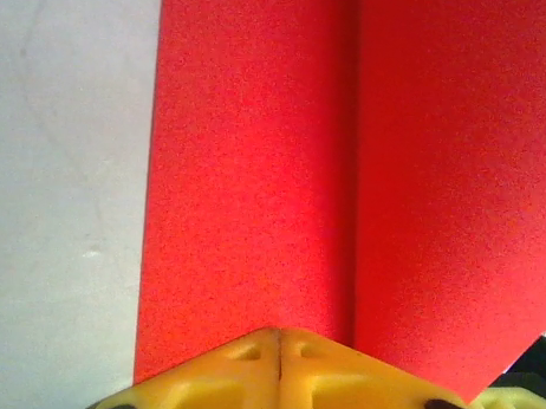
How big is the depth gap between the paper @ (x=366, y=134) and the spot at pixel (x=206, y=147)?
Answer:
About 3.3 centimeters
If you measured from the camera, would the spot at pixel (x=349, y=350) or the spot at pixel (x=171, y=136) be closer?
Answer:
The spot at pixel (x=171, y=136)
What is the true 3D distance from the paper @ (x=366, y=134) to the spot at pixel (x=171, y=136)?
Answer:
About 5.2 centimeters
